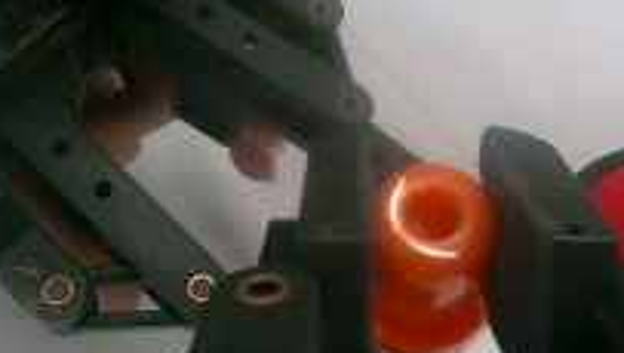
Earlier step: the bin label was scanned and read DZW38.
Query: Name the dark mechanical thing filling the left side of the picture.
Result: a robotic gripper
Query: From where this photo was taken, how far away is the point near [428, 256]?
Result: 90 mm.
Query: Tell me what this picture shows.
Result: A black gripper holds a shiny, rounded orange object between its jaws above a pale surface, with part of a red object at the right edge.
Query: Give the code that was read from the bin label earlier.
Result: The bin label read DZW38.
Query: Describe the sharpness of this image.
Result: soft and slightly blurry
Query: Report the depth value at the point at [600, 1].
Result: 281 mm.
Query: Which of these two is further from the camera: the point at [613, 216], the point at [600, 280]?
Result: The point at [613, 216].
